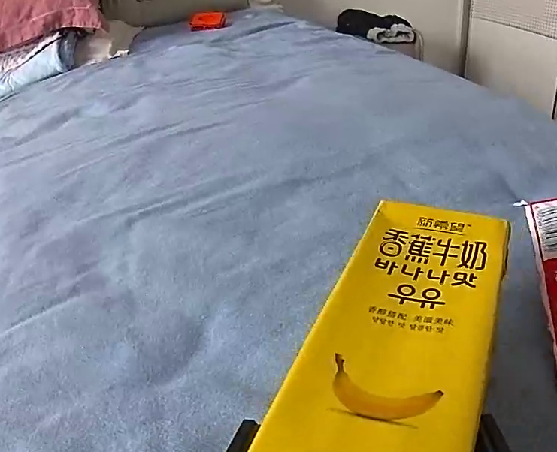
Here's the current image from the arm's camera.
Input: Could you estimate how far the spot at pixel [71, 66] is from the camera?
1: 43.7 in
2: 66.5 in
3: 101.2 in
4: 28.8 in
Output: 1
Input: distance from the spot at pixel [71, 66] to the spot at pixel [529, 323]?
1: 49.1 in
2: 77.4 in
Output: 1
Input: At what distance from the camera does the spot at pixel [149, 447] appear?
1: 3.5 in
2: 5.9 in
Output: 2
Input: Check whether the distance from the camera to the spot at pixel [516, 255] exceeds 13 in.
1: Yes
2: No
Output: 2
